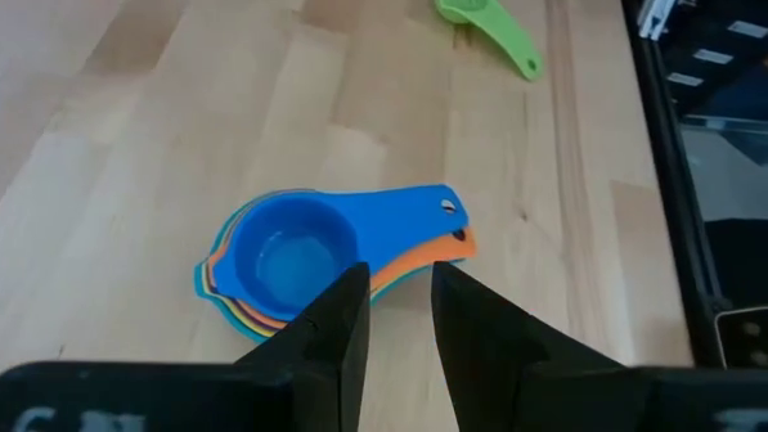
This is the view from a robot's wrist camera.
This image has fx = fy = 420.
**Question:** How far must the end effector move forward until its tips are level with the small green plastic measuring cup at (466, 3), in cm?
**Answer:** 32.9

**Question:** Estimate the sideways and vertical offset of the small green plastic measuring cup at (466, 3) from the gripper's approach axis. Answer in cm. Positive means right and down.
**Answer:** 8.7, -10.1

